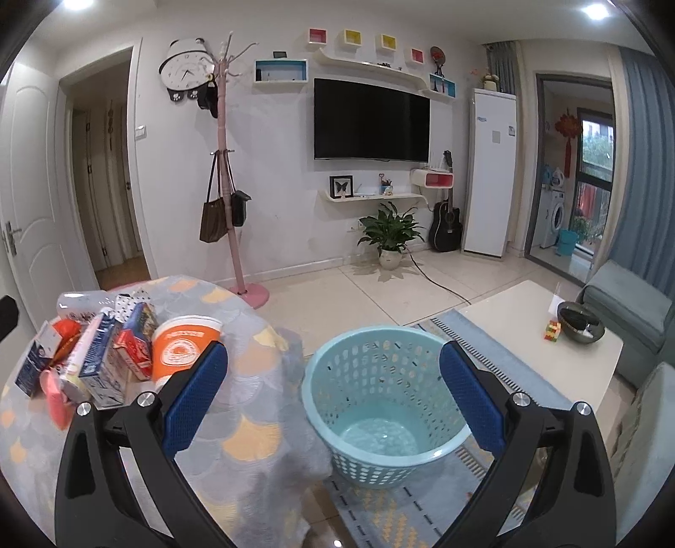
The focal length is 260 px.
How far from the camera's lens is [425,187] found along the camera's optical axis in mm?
2099

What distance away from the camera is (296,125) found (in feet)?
5.268

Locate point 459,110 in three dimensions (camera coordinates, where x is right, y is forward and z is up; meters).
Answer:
(1.238, 2.039, 1.666)

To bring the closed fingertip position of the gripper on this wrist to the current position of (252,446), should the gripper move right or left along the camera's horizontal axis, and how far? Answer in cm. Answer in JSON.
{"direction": "left", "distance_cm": 7.5}

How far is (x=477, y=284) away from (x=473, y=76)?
2.182 m

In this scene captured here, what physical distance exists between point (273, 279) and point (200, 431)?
72.82 inches

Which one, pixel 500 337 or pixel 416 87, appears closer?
pixel 500 337

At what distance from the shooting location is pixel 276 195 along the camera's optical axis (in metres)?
1.771

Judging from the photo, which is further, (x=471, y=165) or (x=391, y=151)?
(x=471, y=165)

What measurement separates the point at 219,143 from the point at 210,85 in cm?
41.8

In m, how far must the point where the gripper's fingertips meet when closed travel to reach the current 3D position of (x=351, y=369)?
0.362

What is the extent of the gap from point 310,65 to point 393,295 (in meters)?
1.796

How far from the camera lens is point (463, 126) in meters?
2.138

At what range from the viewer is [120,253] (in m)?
2.409

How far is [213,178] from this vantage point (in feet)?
4.696

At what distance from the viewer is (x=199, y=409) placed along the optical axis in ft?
0.246

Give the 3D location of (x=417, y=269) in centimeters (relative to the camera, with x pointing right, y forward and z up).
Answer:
(68.4, 214.7, 4.7)

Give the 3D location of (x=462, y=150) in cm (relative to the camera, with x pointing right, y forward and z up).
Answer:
(129.4, 224.8, 129.0)

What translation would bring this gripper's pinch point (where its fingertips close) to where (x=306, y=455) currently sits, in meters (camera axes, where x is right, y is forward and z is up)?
(-0.032, 0.086, -0.147)

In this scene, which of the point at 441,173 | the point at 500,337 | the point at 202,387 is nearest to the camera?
the point at 202,387

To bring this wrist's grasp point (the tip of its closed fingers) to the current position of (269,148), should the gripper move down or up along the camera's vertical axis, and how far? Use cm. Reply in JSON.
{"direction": "up", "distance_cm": 91.1}

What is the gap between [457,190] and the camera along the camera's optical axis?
94.47 inches

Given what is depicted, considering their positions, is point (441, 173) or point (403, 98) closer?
point (403, 98)

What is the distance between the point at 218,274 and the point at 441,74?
2676mm

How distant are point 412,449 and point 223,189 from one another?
1534 millimetres

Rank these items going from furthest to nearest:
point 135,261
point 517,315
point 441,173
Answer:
point 135,261 > point 441,173 > point 517,315

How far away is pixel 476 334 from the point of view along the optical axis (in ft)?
2.561
